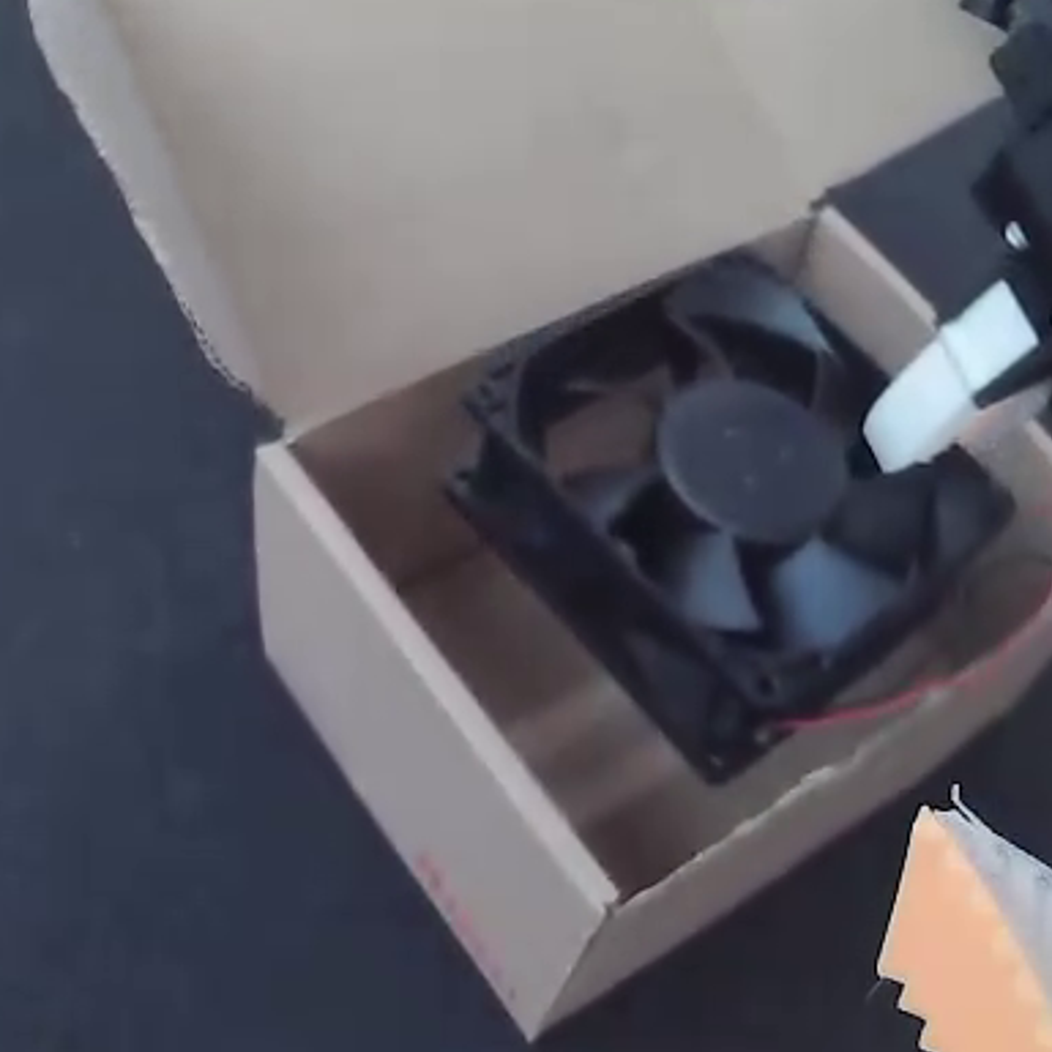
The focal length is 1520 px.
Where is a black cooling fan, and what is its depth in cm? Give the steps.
Position in the image: (676, 476)
Opposite edges: (571, 329), (878, 660)
Size in pixels = sqrt((878 - 571)**2 + (660 - 329)**2) = 451 px
Real size ~ 10.1 cm
Depth = focal length * real size / size in pixels = 1520 * 10.1 / 451 = 34.0 cm
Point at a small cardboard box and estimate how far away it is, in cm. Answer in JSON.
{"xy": [403, 140], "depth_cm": 32.0}
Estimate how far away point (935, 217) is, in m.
0.509
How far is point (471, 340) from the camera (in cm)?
32.5
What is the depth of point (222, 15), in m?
0.300
